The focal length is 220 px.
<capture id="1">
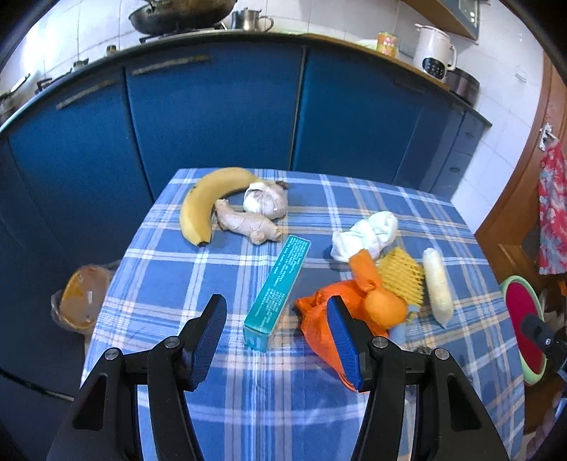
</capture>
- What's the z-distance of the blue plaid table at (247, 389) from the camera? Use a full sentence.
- The photo places the blue plaid table at (247, 389) at a depth of 141 mm.
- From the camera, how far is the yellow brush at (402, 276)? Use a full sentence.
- Relative to the camera, the yellow brush at (402, 276) sits at a depth of 202 mm.
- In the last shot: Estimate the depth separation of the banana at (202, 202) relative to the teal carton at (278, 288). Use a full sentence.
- Subtracting the depth of the teal carton at (278, 288) from that of the banana at (202, 202) gives 90 mm.
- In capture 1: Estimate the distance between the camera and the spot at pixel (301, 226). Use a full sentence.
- The scene depth at the spot at pixel (301, 226) is 264 mm.
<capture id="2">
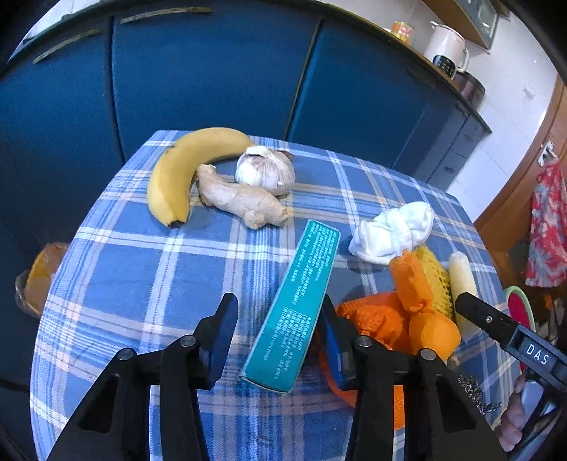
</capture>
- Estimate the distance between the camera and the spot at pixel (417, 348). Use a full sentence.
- The spot at pixel (417, 348) is at a depth of 75 mm.
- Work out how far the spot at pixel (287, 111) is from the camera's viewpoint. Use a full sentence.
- The distance from the camera to the spot at pixel (287, 111) is 423 mm.
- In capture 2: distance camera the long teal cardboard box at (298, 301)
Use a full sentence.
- The camera sees the long teal cardboard box at (298, 301) at a depth of 89 mm.
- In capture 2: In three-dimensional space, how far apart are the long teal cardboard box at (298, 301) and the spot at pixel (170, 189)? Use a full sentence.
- The estimated distance from the spot at pixel (170, 189) to the long teal cardboard box at (298, 301) is 123 mm.
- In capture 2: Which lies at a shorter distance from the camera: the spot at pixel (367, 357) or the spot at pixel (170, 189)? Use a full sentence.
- Weighing the spot at pixel (367, 357) against the spot at pixel (170, 189) for camera distance, the nearer is the spot at pixel (367, 357).
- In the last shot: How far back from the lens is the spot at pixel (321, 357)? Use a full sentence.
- The estimated depth of the spot at pixel (321, 357) from the camera is 117 mm.
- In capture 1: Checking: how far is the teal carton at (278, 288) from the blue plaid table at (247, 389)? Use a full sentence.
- The estimated distance from the blue plaid table at (247, 389) to the teal carton at (278, 288) is 86 mm.
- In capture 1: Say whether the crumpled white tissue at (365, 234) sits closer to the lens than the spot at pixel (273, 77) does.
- yes
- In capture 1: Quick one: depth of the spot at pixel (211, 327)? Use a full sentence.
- The depth of the spot at pixel (211, 327) is 90 mm.
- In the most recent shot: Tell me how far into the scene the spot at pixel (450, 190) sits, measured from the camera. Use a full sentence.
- The spot at pixel (450, 190) has a depth from the camera of 1081 mm.
